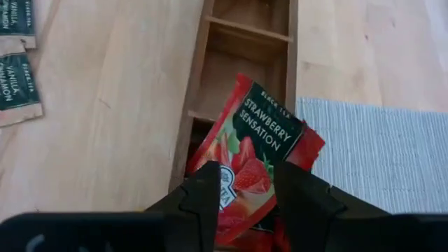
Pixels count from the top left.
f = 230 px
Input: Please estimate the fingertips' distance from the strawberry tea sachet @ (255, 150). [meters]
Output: 0.016 meters from the fingertips.
